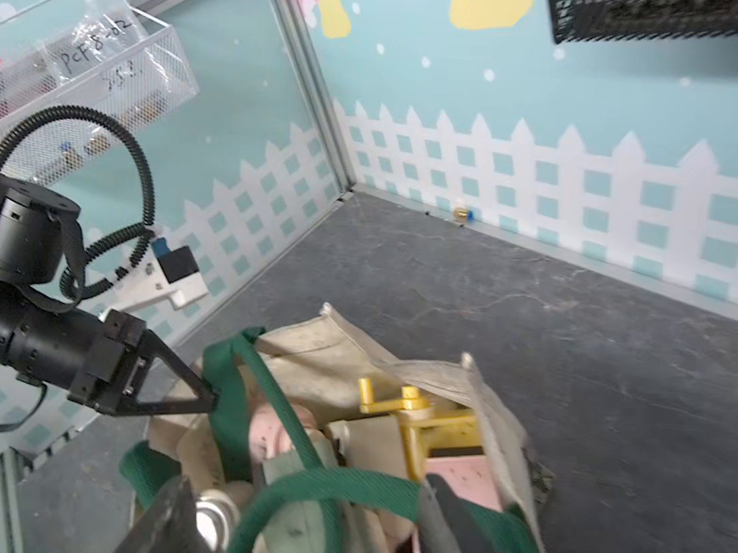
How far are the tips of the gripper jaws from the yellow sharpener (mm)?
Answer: 250 mm
